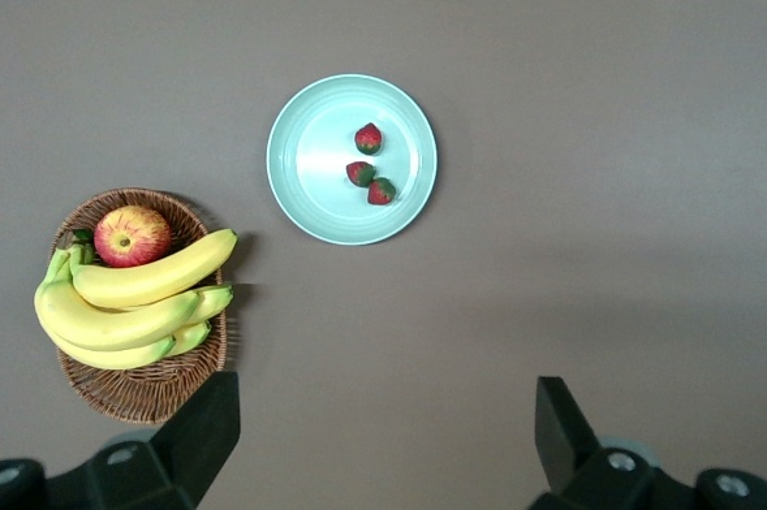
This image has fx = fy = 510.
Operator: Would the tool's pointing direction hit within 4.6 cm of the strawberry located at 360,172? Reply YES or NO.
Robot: NO.
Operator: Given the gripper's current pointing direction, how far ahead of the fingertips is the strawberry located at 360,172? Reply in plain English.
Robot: About 42.3 cm.
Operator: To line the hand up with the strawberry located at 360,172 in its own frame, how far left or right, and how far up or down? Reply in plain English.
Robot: Move the gripper 6.0 cm left and 7.3 cm up.
